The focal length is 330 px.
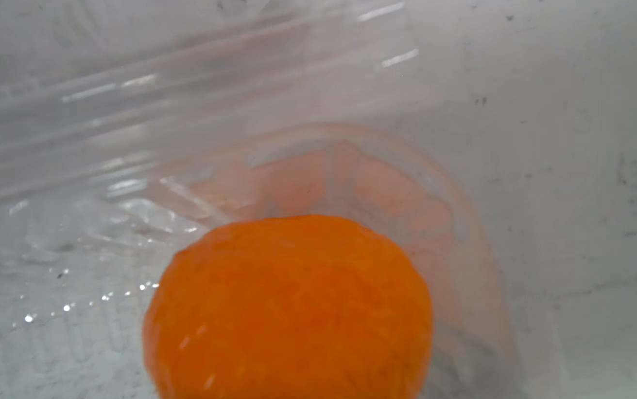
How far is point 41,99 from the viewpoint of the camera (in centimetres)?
11.7

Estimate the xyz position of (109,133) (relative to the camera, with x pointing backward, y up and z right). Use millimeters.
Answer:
(-115, 20, -69)

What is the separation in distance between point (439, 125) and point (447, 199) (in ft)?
0.077

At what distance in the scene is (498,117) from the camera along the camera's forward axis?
110 mm

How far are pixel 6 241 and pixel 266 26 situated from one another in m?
0.108

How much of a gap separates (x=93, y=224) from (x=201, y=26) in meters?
0.072

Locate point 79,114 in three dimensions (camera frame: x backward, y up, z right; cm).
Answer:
(-11.6, 2.6, -7.9)

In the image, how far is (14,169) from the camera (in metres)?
0.115

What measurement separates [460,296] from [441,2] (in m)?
0.095

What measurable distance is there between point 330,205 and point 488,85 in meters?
0.067

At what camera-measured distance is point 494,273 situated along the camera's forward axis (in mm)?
105

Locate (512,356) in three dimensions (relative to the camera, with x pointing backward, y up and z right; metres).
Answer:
(-0.101, -0.048, 0.064)

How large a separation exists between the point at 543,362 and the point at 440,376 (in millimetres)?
35

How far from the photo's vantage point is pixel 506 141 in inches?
4.31

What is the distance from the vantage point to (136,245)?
0.110 meters

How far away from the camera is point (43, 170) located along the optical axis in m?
0.114

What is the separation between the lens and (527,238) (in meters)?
0.105

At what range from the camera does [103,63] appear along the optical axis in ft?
0.387
